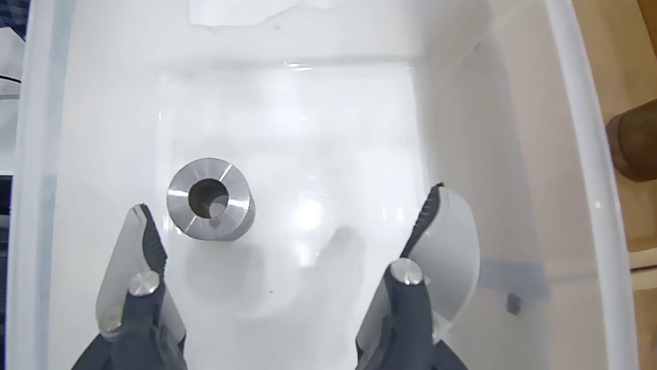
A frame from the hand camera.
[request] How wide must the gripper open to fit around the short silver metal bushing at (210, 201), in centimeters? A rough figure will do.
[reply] My estimate is 4 cm.
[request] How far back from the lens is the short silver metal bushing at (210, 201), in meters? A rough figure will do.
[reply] Its depth is about 0.15 m.
